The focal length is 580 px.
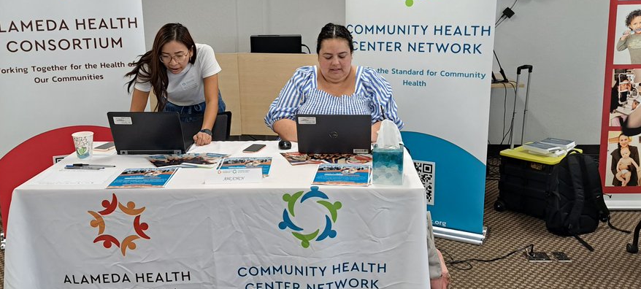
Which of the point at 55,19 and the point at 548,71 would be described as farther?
the point at 548,71

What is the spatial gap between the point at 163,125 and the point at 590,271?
223 cm

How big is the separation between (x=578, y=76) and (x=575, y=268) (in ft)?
8.00

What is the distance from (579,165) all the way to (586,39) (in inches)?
72.6

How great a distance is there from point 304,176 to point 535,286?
1416 mm

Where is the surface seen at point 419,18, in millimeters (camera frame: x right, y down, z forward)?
(543, -693, 3202)

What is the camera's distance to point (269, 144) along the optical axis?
2.67 m

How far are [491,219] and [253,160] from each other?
2.00 metres

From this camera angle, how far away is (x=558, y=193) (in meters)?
3.47

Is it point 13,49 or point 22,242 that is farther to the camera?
point 13,49

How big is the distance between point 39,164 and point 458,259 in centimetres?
236

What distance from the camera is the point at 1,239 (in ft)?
11.1

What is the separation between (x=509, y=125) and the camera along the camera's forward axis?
5.22 m

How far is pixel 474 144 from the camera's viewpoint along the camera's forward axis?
3.29 metres

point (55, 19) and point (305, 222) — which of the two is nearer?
point (305, 222)

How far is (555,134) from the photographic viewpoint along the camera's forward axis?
5.16m

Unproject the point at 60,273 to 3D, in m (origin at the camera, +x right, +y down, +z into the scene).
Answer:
(-0.97, 0.48, 2.14)

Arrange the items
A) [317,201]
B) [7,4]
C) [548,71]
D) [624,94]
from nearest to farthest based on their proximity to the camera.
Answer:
[317,201], [7,4], [624,94], [548,71]

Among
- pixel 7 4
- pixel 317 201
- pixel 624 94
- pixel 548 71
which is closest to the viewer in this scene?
pixel 317 201

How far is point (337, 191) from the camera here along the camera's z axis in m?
2.04

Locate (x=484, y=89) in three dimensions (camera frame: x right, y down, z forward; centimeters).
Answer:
(88, -30, 316)

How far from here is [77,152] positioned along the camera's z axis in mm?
2457

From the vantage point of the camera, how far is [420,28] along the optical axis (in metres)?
3.22
